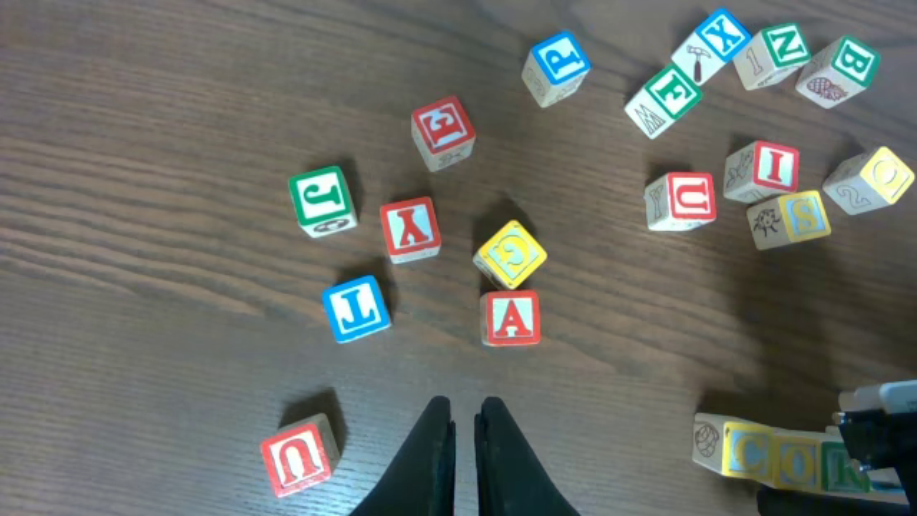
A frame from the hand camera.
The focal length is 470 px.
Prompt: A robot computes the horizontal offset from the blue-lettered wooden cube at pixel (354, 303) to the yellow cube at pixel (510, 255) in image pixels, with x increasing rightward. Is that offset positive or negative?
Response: positive

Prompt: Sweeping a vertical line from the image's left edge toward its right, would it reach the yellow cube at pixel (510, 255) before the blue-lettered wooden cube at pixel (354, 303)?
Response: no

